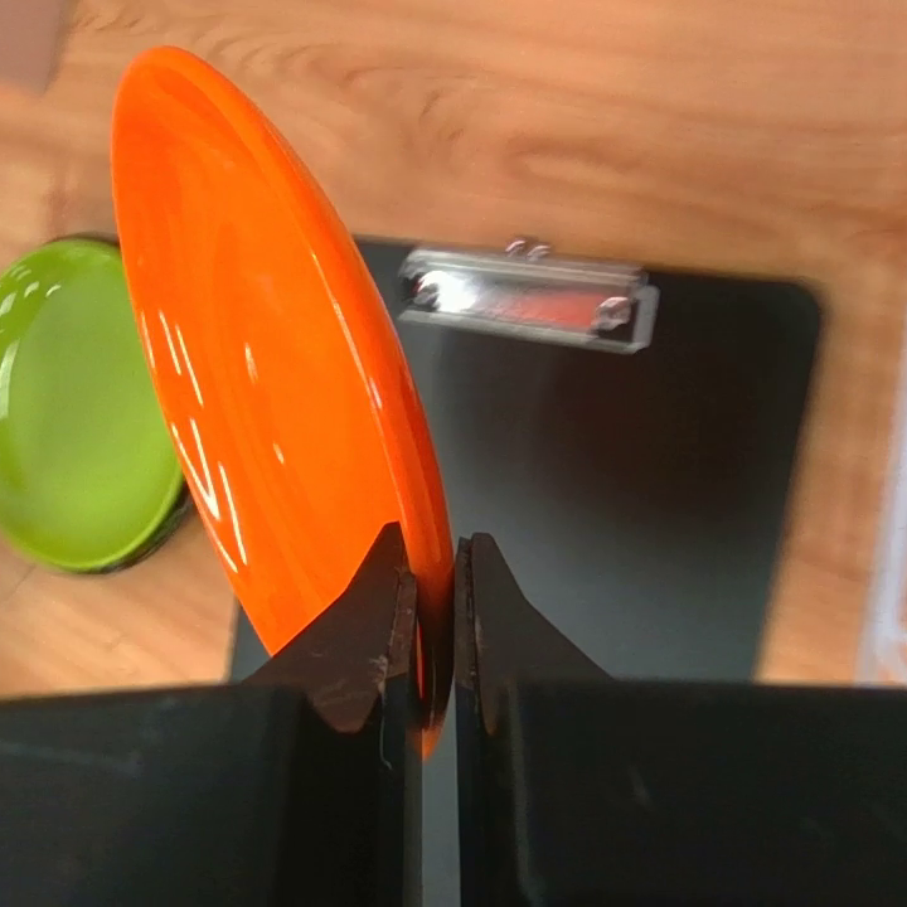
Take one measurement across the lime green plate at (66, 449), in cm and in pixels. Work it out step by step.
Real size ≈ 15.2 cm
Edges: (14, 265), (100, 570)
Size in pixels = √((100 − 14)² + (570 − 265)²) = 317 px
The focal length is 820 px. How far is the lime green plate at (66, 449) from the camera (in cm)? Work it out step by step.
Distance = focal length × real size ÷ size in pixels = 820 × 15.2 ÷ 317 = 39.3 cm
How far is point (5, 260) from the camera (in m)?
0.422
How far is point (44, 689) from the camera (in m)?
0.420
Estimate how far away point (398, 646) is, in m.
0.089
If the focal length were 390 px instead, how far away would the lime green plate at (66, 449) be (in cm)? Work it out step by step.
Distance = focal length × real size ÷ size in pixels = 390 × 15.2 ÷ 317 = 18.7 cm
